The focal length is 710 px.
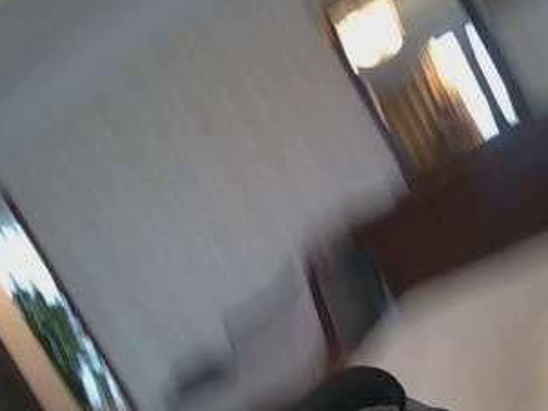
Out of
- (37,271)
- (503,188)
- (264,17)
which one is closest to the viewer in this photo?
(503,188)

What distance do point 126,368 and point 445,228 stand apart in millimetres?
2295

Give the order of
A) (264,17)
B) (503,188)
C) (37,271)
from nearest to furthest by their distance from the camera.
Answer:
(503,188), (264,17), (37,271)

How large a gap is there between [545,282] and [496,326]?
14.4cm

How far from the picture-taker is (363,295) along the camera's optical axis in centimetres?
323.1

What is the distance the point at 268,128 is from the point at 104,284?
56.51 inches

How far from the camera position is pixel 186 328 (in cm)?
414.3

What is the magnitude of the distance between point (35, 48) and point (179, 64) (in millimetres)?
692

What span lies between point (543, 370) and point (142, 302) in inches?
137.49

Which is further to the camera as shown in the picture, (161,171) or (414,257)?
(161,171)

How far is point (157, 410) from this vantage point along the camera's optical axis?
432.5cm

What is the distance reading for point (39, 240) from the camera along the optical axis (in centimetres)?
449.1

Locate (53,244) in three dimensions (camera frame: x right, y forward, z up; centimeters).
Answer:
(-130.1, 444.5, -24.4)

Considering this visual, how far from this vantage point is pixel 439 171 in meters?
3.358

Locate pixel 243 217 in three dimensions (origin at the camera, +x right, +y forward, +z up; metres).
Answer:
(-0.157, 3.873, -0.069)

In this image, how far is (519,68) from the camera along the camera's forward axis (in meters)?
3.152

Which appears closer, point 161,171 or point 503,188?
point 503,188

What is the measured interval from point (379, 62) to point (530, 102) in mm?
734

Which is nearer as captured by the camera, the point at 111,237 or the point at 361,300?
the point at 361,300

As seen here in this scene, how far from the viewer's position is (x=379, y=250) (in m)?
3.148

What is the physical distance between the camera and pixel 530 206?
2816 millimetres

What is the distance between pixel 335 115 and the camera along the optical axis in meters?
3.559

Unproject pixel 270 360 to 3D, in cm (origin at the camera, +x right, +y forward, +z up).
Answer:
(-1.6, 383.6, -84.4)
